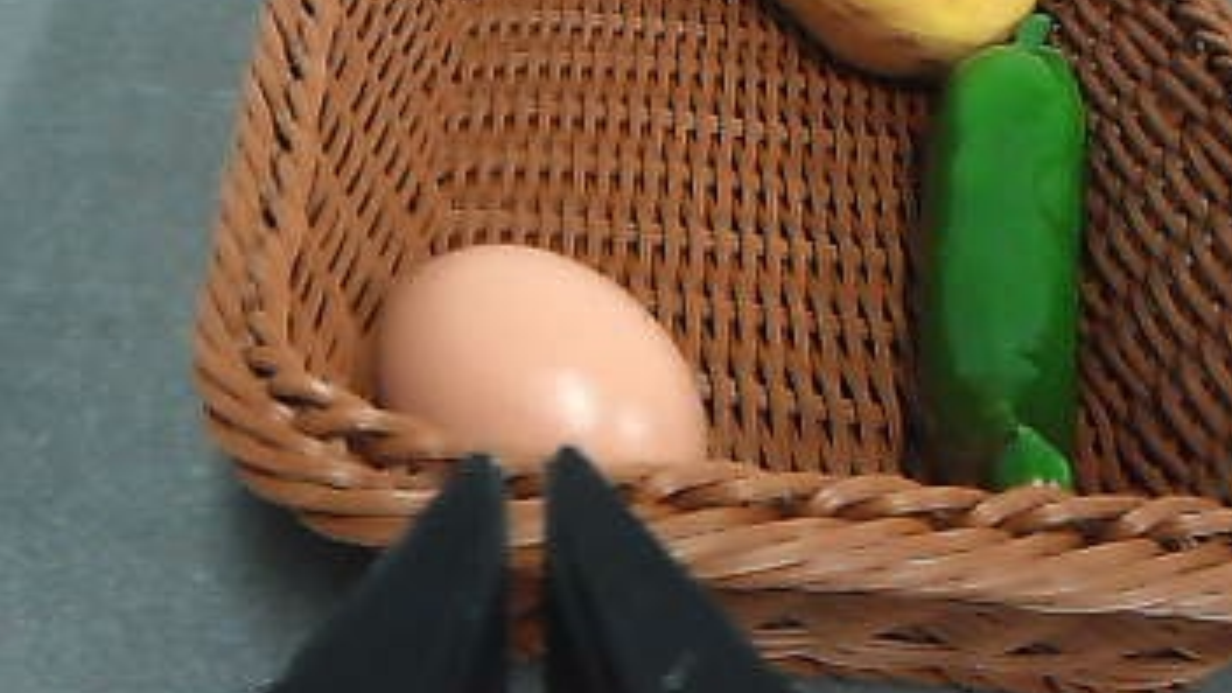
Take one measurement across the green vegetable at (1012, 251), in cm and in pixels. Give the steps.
True size ~ 2.7 cm
Opposite edges: (925, 249), (1076, 253)
Size in pixels = sqrt((1076 - 925)**2 + (253 - 249)**2) = 151 px
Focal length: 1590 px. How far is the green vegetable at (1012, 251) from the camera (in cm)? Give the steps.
Distance from the camera = focal length * true size / size in pixels = 1590 * 2.7 / 151 = 28.4 cm
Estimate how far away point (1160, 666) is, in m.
0.242
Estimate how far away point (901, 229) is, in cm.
33.7
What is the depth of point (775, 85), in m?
0.379
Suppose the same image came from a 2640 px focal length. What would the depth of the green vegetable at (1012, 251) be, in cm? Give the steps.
Distance from the camera = focal length * true size / size in pixels = 2640 * 2.7 / 151 = 47.2 cm
